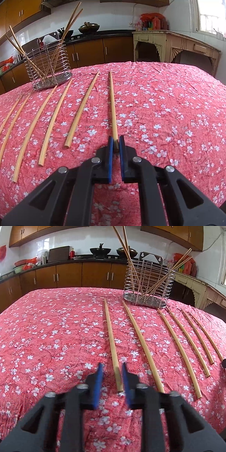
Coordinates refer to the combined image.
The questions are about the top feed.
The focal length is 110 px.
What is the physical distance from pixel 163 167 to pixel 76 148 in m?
0.108

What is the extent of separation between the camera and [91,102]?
0.200m

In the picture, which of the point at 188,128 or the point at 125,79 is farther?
the point at 125,79

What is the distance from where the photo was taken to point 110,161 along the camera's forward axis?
81 mm

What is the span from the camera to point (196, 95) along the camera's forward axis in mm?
204

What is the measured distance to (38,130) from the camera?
0.500 feet

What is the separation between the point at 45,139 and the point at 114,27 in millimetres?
2018

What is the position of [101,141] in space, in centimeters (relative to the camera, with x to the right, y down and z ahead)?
(-1.5, 3.7, 13.2)

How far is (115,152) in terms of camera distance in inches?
4.75

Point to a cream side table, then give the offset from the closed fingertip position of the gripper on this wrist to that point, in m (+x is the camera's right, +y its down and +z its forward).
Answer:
(177,47), offset (0.457, -0.516, 0.431)

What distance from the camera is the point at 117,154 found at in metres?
0.119

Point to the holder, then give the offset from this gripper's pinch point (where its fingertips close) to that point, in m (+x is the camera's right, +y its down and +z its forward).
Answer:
[48, 68], offset (-0.186, -0.163, 0.113)

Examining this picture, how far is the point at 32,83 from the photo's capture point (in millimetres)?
355

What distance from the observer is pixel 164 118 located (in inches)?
6.11

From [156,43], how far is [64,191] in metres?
0.928

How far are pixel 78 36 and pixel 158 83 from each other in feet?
4.999

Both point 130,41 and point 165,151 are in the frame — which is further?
point 130,41

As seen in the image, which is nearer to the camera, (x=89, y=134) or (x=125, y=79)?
(x=89, y=134)

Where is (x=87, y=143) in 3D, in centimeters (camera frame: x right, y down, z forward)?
(-3.3, 3.9, 13.2)
